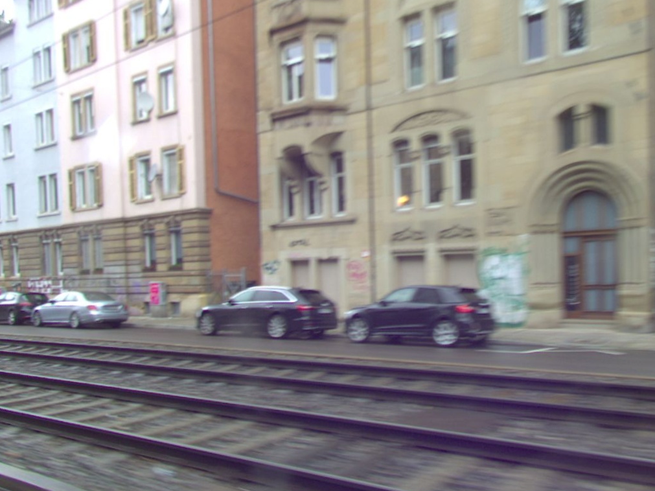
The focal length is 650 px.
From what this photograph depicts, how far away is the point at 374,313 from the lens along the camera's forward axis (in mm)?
15960

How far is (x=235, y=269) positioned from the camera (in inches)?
998

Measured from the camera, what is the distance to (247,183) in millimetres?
28738

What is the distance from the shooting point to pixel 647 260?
15.5 meters

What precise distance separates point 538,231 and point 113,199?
19986 mm

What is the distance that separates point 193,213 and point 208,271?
2.36 m

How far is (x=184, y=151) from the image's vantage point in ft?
88.4

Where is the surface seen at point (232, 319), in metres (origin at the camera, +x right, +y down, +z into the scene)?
(-2.80, 2.14, 19.19)

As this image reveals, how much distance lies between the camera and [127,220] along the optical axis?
29.8 m

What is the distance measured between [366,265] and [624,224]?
800cm

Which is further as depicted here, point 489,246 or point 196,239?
point 196,239

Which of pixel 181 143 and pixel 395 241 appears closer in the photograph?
pixel 395 241

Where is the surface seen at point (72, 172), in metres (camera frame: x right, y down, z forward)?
(-12.35, -3.40, 32.06)

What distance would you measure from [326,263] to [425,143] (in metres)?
5.31

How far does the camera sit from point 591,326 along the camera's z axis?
634 inches

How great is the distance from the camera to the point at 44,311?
2627 cm

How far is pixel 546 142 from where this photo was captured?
17177mm

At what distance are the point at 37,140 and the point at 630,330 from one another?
30.2 metres

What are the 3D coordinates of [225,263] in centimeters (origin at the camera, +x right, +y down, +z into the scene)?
(-429, 76, 2756)

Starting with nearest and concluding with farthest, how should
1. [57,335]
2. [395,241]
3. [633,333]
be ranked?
[633,333] < [57,335] < [395,241]

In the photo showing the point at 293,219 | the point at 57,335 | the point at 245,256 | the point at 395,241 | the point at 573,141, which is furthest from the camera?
the point at 245,256

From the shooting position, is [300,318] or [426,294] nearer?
[426,294]

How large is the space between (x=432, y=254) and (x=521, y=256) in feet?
9.22
